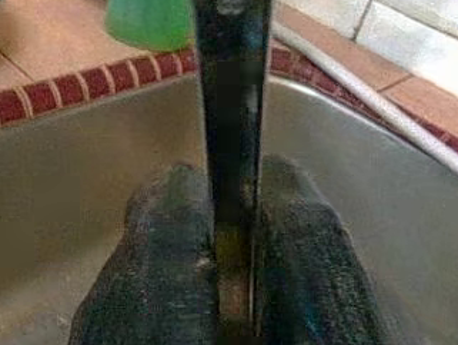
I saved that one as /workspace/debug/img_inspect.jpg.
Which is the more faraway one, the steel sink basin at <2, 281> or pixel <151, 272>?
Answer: The steel sink basin at <2, 281>.
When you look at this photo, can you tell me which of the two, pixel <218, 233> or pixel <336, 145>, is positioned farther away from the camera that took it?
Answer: Pixel <336, 145>.
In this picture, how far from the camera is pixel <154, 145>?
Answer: Roughly 38.1 cm.
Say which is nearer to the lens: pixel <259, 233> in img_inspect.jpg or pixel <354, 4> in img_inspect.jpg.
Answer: Pixel <259, 233> in img_inspect.jpg.
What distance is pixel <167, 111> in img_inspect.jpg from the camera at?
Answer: Roughly 37.3 cm.
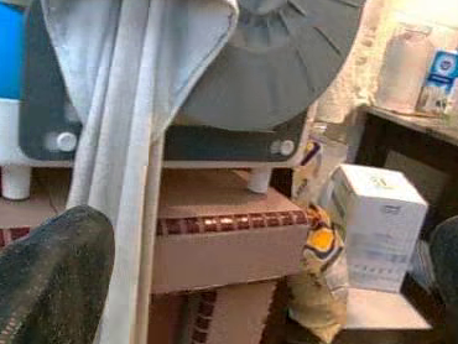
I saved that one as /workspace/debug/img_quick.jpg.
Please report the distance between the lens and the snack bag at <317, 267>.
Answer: Roughly 81.9 cm.
